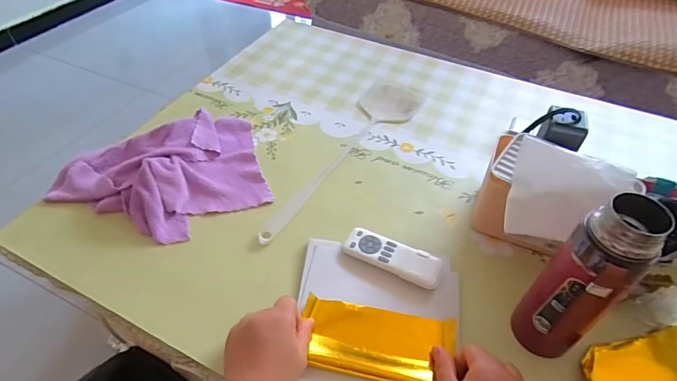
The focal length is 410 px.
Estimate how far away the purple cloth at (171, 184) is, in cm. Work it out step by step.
Endpoints: (46, 200), (248, 121)
Physical size ≈ 32.5 cm
Apparent size = sqrt((248 - 46)^2 + (200 - 121)^2) = 217 px
Distance from the camera = focal length * physical size / apparent size = 410 * 32.5 / 217 = 61.4 cm
